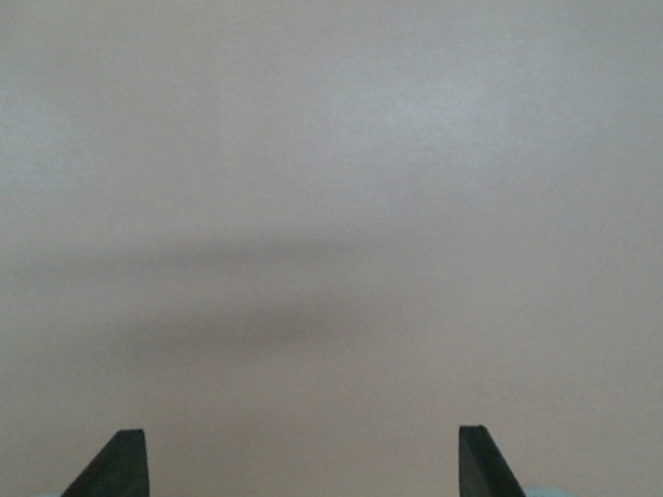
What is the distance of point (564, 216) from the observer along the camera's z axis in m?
0.617

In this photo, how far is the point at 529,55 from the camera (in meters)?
0.590

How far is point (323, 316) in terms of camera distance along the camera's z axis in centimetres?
65.1

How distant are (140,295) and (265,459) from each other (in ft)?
0.859

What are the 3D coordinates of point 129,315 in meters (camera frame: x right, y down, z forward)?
(-0.250, 0.083, 0.662)

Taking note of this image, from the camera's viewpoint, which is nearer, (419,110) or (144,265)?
(419,110)

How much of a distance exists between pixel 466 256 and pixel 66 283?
0.490 m

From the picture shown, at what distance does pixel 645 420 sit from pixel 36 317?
0.773 m

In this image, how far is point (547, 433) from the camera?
66.1 cm

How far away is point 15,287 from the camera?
2.181 feet

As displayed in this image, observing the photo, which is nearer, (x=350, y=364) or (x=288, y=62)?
(x=288, y=62)

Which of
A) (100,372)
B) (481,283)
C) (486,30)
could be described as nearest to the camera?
(486,30)

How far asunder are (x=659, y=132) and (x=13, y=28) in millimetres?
756

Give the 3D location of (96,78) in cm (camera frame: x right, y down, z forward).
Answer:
(-27.4, -19.8, 61.8)

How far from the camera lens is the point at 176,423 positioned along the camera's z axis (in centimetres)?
68.3

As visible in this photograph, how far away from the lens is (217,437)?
26.89 inches

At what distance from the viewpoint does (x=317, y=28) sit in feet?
1.957

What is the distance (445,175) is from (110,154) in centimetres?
39.6

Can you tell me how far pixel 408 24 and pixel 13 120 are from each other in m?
0.478

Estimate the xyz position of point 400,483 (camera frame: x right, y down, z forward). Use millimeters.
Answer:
(88, 303, 682)

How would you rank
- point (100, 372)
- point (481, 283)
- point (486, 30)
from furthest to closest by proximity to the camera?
point (100, 372) > point (481, 283) > point (486, 30)

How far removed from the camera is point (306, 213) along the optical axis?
24.85 inches

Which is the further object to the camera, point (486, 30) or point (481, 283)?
point (481, 283)
